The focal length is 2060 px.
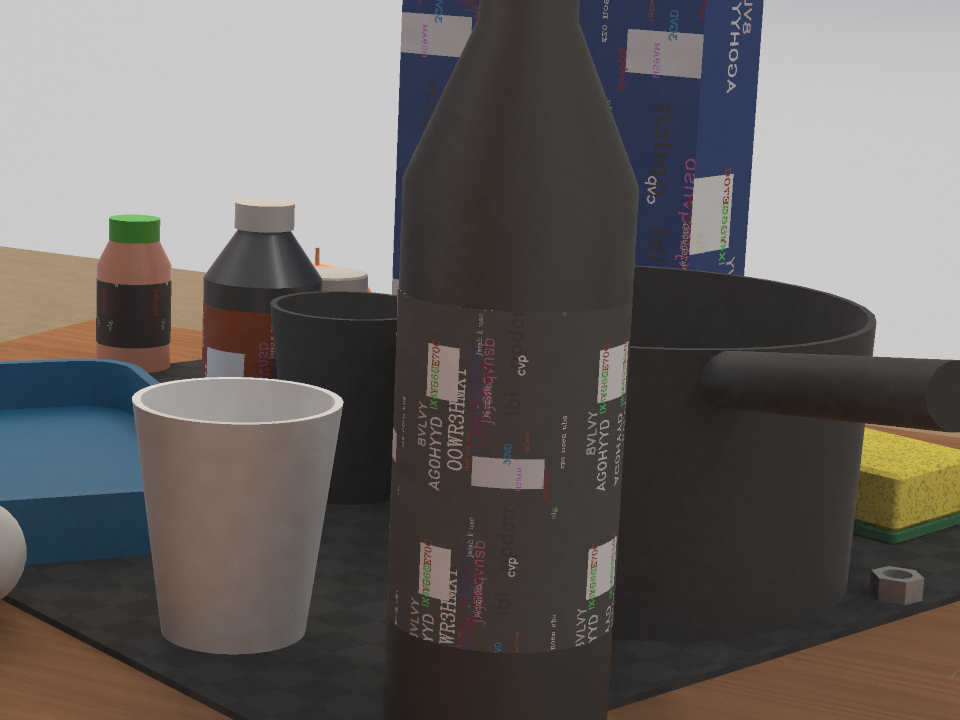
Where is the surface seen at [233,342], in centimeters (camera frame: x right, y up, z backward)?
(-12.2, 0.9, -102.2)

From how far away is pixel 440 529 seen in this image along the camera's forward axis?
25.65 inches

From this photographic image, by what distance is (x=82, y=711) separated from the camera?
2.307 ft

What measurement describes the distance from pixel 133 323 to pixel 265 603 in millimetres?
487

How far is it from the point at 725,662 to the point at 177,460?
21.8 cm

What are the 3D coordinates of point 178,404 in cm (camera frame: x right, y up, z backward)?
(-11.6, -1.7, -78.9)

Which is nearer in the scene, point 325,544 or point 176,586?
point 176,586

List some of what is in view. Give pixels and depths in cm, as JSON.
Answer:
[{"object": "nut", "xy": [896, 585], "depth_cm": 84.7}, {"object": "cup", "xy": [235, 506], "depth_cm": 73.7}]

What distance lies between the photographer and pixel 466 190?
24.72 inches

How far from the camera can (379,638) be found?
780mm

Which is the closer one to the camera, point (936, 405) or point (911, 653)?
point (936, 405)

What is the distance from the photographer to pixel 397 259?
116.0cm

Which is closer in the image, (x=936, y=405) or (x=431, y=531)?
(x=936, y=405)

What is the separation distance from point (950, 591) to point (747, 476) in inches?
5.49

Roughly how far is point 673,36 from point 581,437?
0.435 metres

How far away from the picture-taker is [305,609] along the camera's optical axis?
0.773m

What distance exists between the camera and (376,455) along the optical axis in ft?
3.135

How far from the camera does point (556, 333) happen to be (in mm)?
635
